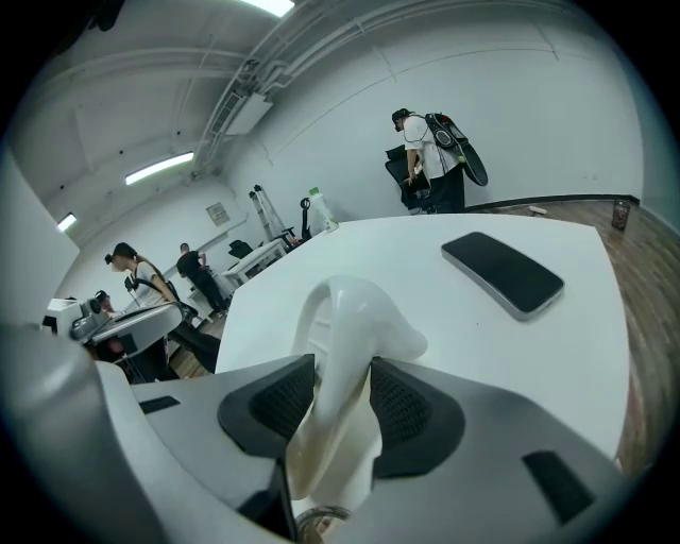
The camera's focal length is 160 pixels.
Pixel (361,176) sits 227 cm from the camera.
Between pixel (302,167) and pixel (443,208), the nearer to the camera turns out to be pixel (443,208).
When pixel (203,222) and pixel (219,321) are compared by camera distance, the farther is pixel (203,222).
